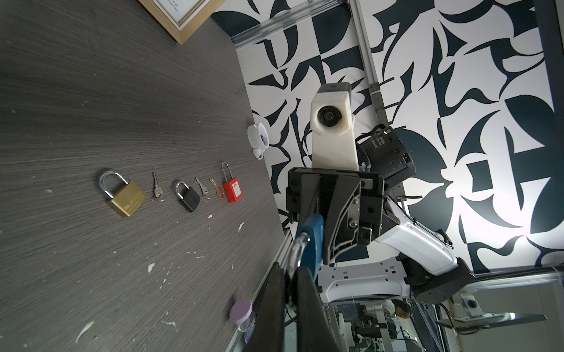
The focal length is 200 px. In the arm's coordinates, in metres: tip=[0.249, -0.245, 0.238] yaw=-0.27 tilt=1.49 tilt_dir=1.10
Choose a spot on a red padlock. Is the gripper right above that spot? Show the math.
Red padlock: pixel (232, 187)
Where the gripper would land: left of the picture
Gap right in the picture ≈ 0.157 m
Gap up in the picture ≈ 0.284 m
Picture right, in the arm's axes = (cos(yaw), sin(yaw)) = (cos(-0.27), sin(-0.27)) = (0.964, -0.267)
Picture up, in the arm's axes = (-sin(yaw), cos(yaw)) = (0.267, 0.964)
Move = gap right * picture right + gap up * picture up = 0.157 * (0.964, -0.267) + 0.284 * (0.267, 0.964) = (0.227, 0.232) m
Target = tip + move = (0.249, -0.245) + (0.227, 0.232) = (0.476, -0.013) m
Distance to move = sqrt(0.227^2 + 0.232^2) = 0.325 m
Lined up (within 0.02 m)? 0.325 >= 0.02, so no
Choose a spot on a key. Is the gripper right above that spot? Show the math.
Key: pixel (157, 188)
Where the gripper would land: left of the picture
Gap right in the picture ≈ 0.029 m
Gap up in the picture ≈ 0.168 m
Picture right, in the arm's axes = (cos(yaw), sin(yaw)) = (cos(-0.27), sin(-0.27)) = (0.964, -0.267)
Picture up, in the arm's axes = (-sin(yaw), cos(yaw)) = (0.267, 0.964)
Move = gap right * picture right + gap up * picture up = 0.029 * (0.964, -0.267) + 0.168 * (0.267, 0.964) = (0.073, 0.154) m
Target = tip + move = (0.249, -0.245) + (0.073, 0.154) = (0.322, -0.091) m
Distance to move = sqrt(0.073^2 + 0.154^2) = 0.170 m
Lined up (within 0.02 m)? 0.170 >= 0.02, so no
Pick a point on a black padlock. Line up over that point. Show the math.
Black padlock: pixel (191, 198)
Where the gripper would land: left of the picture
Gap right in the picture ≈ 0.081 m
Gap up in the picture ≈ 0.191 m
Picture right, in the arm's axes = (cos(yaw), sin(yaw)) = (cos(-0.27), sin(-0.27)) = (0.964, -0.267)
Picture up, in the arm's axes = (-sin(yaw), cos(yaw)) = (0.267, 0.964)
Move = gap right * picture right + gap up * picture up = 0.081 * (0.964, -0.267) + 0.191 * (0.267, 0.964) = (0.129, 0.162) m
Target = tip + move = (0.249, -0.245) + (0.129, 0.162) = (0.378, -0.083) m
Distance to move = sqrt(0.129^2 + 0.162^2) = 0.207 m
Already lined up (within 0.02 m)? 0.207 >= 0.02, so no
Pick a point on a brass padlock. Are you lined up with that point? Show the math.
Brass padlock: pixel (130, 197)
Where the gripper would land: left of the picture
Gap right in the picture ≈ 0.005 m
Gap up in the picture ≈ 0.128 m
Picture right, in the arm's axes = (cos(yaw), sin(yaw)) = (cos(-0.27), sin(-0.27)) = (0.964, -0.267)
Picture up, in the arm's axes = (-sin(yaw), cos(yaw)) = (0.267, 0.964)
Move = gap right * picture right + gap up * picture up = 0.005 * (0.964, -0.267) + 0.128 * (0.267, 0.964) = (0.039, 0.122) m
Target = tip + move = (0.249, -0.245) + (0.039, 0.122) = (0.288, -0.123) m
Distance to move = sqrt(0.039^2 + 0.122^2) = 0.128 m
Lined up (within 0.02 m)? 0.128 >= 0.02, so no
